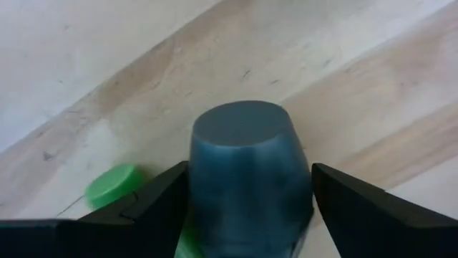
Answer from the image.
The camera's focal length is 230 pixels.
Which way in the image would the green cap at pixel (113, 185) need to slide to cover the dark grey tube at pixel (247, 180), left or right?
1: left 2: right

2

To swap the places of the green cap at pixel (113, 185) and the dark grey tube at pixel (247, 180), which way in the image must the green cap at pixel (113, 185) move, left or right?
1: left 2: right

2

